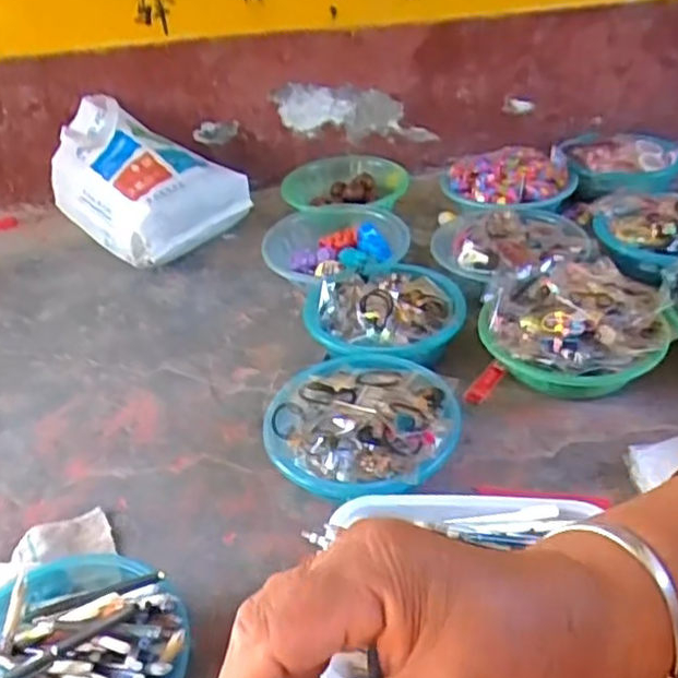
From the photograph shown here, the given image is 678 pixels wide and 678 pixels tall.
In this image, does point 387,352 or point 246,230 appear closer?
point 387,352

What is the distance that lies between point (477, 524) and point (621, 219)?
0.65 meters

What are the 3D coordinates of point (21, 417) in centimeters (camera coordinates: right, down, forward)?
(-45.3, 11.2, 103.5)

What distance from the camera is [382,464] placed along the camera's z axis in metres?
0.79

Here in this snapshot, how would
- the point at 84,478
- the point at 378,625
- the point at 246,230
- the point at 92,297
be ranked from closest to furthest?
the point at 378,625, the point at 84,478, the point at 92,297, the point at 246,230

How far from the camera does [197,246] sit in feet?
4.64

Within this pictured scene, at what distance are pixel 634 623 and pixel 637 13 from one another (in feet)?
5.04

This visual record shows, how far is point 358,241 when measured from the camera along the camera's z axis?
4.202 ft

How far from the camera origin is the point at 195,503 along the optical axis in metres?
0.88

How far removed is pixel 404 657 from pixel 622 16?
1.57m

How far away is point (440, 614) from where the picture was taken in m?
0.20

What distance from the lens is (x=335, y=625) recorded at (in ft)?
0.65

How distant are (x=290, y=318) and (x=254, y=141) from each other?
0.58m

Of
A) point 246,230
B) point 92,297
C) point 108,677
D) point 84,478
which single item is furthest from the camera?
point 246,230

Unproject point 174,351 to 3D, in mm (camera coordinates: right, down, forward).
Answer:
(-264, 19, 1160)

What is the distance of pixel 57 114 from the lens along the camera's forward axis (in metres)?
1.53

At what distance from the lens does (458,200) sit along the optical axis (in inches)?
53.09

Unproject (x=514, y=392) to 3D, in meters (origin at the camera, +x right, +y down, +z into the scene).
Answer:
(0.235, 0.072, 0.972)

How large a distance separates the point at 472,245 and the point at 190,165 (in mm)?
589

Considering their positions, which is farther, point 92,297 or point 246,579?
point 92,297

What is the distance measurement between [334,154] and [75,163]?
0.53 metres

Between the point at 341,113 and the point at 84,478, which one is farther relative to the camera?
the point at 341,113

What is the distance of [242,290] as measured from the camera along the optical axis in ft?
4.21
